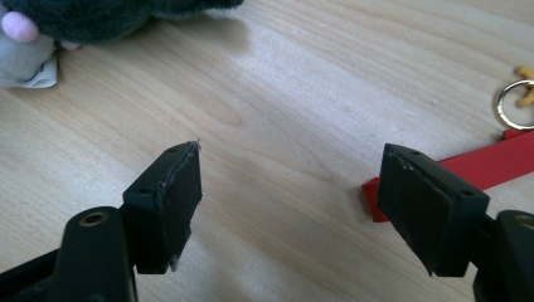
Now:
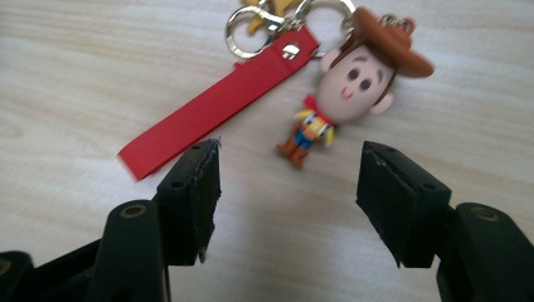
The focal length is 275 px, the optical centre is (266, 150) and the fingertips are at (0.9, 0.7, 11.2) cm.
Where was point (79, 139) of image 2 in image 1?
[305, 152]
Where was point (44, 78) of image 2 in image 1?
[288, 77]
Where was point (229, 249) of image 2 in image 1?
out of view
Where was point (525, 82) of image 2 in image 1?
out of view
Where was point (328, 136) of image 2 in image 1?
out of view
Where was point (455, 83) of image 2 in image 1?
out of view
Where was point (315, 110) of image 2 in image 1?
out of view
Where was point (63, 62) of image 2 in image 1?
[314, 68]
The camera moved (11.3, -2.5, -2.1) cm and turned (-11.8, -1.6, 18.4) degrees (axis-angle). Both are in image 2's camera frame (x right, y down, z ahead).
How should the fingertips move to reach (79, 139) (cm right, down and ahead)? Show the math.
Match in image 1: (305, 152)
Lens distortion: small
With the camera's turn undone = (305, 152) rotated by (11.8, 1.6, -18.4) degrees = (303, 81)
Parallax in x = 303 - 79 = 224 px
Pixels from centre = 303 - 266 = 37 px
Depth = (focal length * move right - pixels from centre * move ahead) / parallax = (275 * 11.3 - 37 * (-2.1)) / 224 = (3107.5 - (-77.7)) / 224 = 3185.2 / 224 = 14.2 cm
Right of the camera = (x - centre x) * depth / focal length = (79 - 266) * 14.2 / 275 = -9.7 cm
Down from the camera = (y - centre y) * depth / focal length = (139 - 150) * 14.2 / 275 = -0.6 cm
Offset = (right, down, depth) - fingertips = (-9.7, -0.6, 14.2) - (0.9, 0.7, 11.2) = (-10.6, -1.3, 3.0) cm
Between the fingers? no
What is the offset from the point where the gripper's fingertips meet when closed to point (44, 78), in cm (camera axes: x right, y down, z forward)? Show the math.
Match in image 1: (288, 77)
Lens distortion: small
With the camera's turn undone = (288, 77) rotated by (11.8, 1.6, -18.4) degrees = (262, 8)
Parallax in x = 262 - 44 = 218 px
Pixels from centre = 262 - 266 = -4 px
Depth = (focal length * move right - pixels from centre * move ahead) / parallax = (275 * 11.3 - (-4) * (-2.1)) / 218 = (3107.5 - 8.4) / 218 = 3099.1 / 218 = 14.2 cm
Right of the camera ≈ -11.6 cm
Down from the camera ≈ -3.8 cm
Offset = (right, down, depth) - fingertips = (-11.6, -3.8, 14.2) - (0.9, 0.7, 11.2) = (-12.5, -4.5, 3.0) cm
Between the fingers? no
